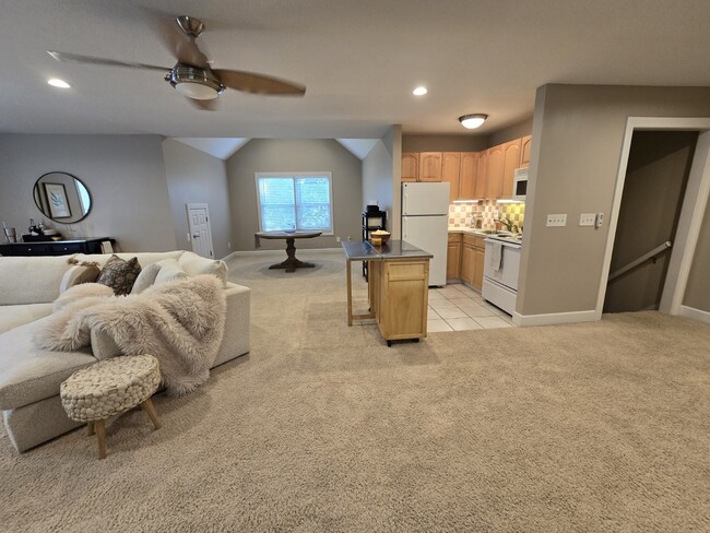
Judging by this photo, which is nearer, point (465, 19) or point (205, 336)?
point (465, 19)

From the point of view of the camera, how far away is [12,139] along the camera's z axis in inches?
169

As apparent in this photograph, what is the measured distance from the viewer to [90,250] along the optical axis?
4.27 meters

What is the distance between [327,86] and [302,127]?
1.65 meters

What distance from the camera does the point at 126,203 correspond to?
15.0 feet

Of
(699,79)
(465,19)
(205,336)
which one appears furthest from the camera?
(699,79)

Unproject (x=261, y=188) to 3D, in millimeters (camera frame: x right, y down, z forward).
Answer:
(-2475, -2069, 7480)

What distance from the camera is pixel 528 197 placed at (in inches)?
114

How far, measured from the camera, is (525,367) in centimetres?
230

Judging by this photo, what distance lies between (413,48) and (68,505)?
323 centimetres

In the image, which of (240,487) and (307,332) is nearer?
(240,487)

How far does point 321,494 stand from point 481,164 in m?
4.74

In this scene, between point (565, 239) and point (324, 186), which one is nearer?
point (565, 239)

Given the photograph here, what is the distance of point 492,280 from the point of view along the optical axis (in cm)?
363

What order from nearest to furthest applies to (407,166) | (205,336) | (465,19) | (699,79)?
(465,19), (205,336), (699,79), (407,166)

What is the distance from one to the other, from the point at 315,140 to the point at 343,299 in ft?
16.8

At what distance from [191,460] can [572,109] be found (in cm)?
406

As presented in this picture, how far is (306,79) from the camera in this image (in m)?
2.51

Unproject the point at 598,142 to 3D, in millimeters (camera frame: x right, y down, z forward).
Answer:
(2371, -1209, 2754)

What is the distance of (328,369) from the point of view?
2.33 m

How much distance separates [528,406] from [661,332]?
7.25ft

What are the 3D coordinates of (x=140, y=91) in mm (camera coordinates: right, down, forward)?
(-2061, -1683, 2711)

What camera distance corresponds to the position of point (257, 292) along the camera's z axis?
4.50 meters
